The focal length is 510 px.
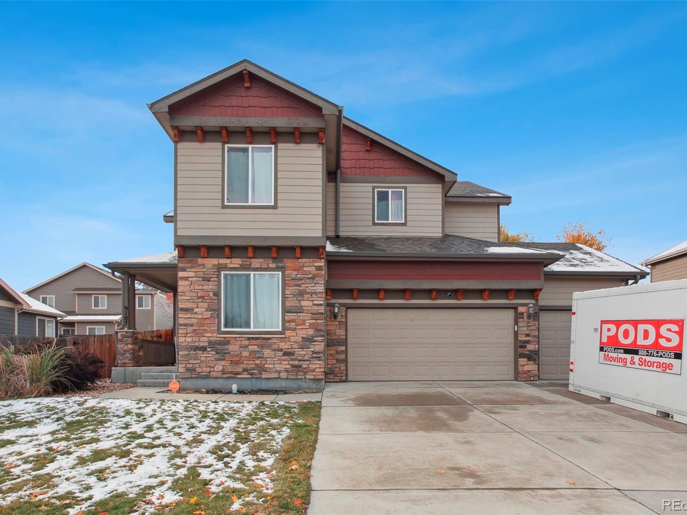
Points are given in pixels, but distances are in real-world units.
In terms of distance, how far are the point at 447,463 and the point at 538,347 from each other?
8551 mm

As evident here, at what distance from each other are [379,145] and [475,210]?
393 cm

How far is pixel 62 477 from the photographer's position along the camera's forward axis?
5.32 m

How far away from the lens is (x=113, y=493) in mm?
4849

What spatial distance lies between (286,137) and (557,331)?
30.3 feet

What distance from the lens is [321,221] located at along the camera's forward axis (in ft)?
37.9

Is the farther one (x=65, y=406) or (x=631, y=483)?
(x=65, y=406)

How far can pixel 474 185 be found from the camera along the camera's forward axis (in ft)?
59.4

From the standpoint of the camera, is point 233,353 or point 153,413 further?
point 233,353

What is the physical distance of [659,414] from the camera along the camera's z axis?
8.96 m

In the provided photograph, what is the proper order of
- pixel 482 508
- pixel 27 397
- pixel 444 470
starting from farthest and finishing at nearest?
1. pixel 27 397
2. pixel 444 470
3. pixel 482 508

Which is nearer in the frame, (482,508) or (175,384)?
(482,508)

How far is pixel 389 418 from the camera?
8.55 meters

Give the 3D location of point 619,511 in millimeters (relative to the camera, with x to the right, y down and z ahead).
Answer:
(2503, 2306, 4569)

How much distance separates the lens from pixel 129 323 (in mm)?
13308

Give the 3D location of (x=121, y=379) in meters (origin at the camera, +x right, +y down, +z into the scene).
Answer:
(-5.58, 3.08, 12.90)

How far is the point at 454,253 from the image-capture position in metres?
13.0

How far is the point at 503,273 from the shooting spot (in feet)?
43.6

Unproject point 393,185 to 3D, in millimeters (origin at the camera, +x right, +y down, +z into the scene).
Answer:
(1499, -2134, 15082)

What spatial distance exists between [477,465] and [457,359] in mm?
7640

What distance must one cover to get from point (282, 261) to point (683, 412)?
8.19 m

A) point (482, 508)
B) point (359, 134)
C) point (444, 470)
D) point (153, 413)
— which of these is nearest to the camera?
point (482, 508)

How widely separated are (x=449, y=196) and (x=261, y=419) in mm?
10200
